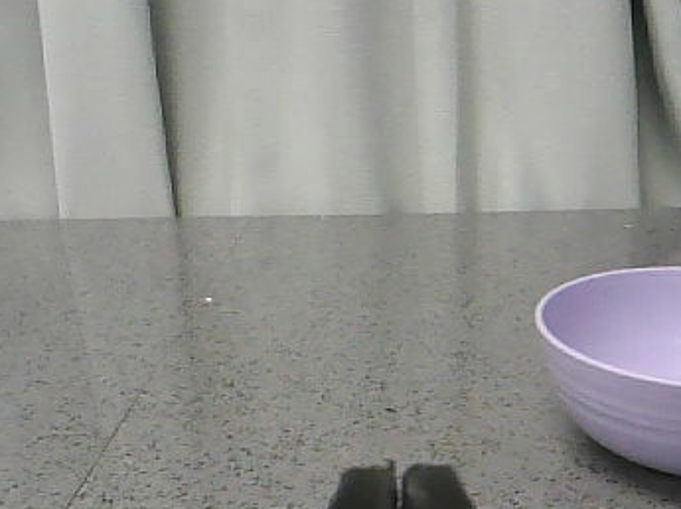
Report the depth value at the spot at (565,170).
roughly 0.782 m
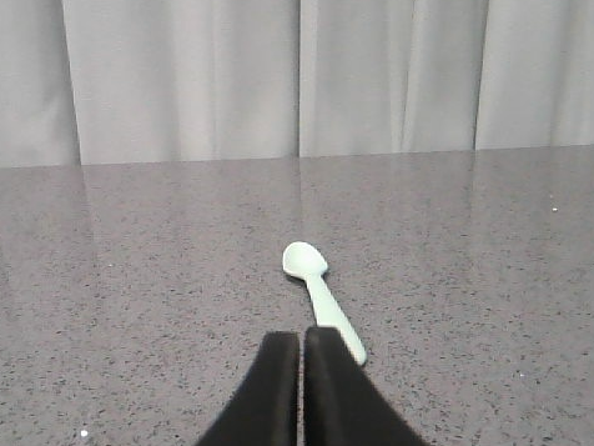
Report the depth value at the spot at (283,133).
roughly 0.777 m
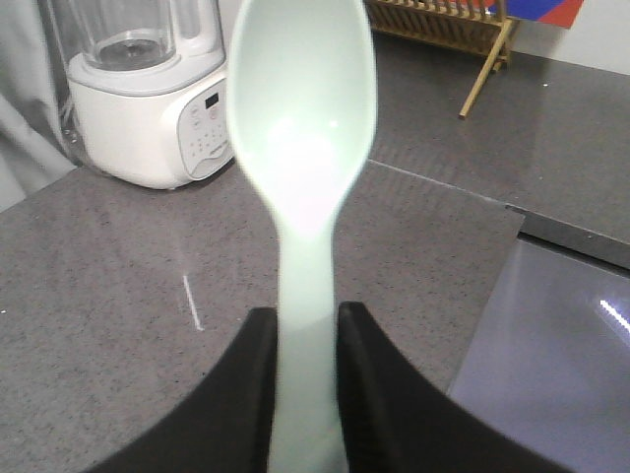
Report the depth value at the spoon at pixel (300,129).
roughly 0.140 m
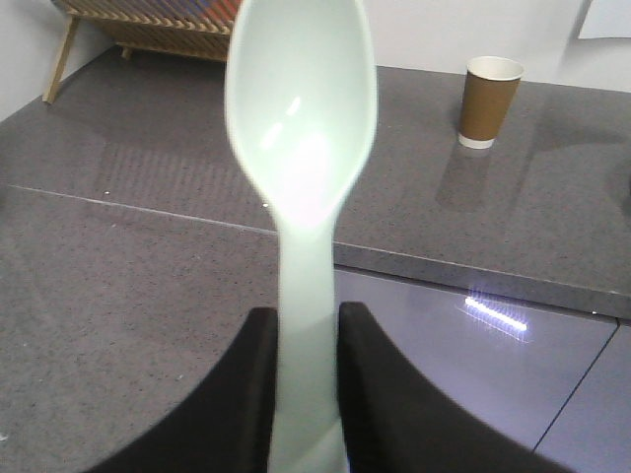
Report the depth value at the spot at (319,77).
roughly 0.142 m
